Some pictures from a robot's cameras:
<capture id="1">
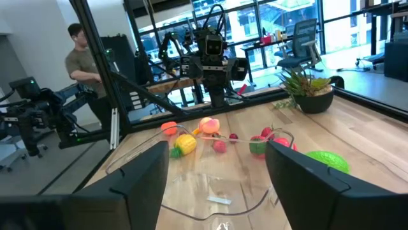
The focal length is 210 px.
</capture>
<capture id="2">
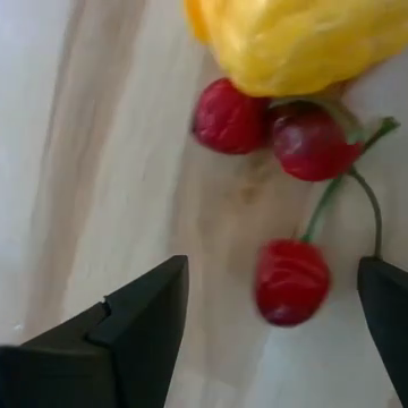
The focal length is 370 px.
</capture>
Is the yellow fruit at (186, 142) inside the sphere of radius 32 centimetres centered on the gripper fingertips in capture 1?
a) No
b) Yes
a

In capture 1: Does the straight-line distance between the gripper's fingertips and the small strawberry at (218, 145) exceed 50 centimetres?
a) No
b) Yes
a

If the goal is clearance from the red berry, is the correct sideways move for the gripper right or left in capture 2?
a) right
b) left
a

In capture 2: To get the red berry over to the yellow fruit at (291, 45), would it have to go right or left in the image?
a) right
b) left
a

